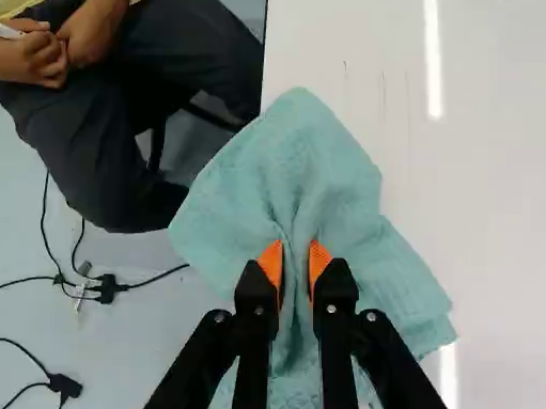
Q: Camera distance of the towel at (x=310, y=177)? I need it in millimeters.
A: 192 mm
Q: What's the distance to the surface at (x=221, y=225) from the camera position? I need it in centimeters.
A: 19.9 cm
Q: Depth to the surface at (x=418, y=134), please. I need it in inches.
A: 8.7 in
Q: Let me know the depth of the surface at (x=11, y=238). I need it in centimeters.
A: 114.6 cm
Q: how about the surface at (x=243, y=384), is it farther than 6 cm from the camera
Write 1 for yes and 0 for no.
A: 1
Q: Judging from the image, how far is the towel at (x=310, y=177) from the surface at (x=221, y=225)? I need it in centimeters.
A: 7.7 cm
